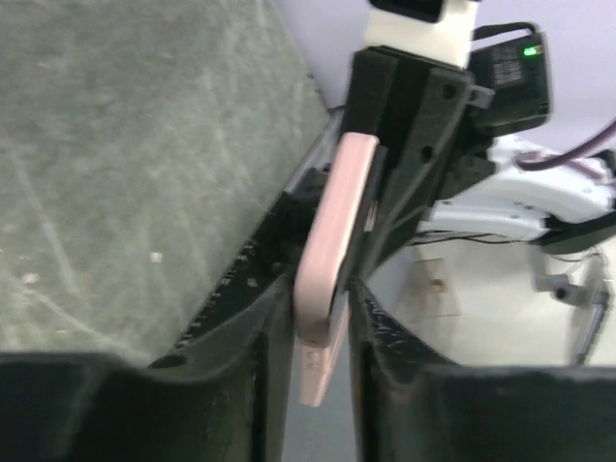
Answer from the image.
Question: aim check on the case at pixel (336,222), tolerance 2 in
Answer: yes

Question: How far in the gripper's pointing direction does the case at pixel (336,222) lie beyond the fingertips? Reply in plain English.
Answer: In the gripper's forward direction, the gap from the tips to the case at pixel (336,222) measures 0.3 in.

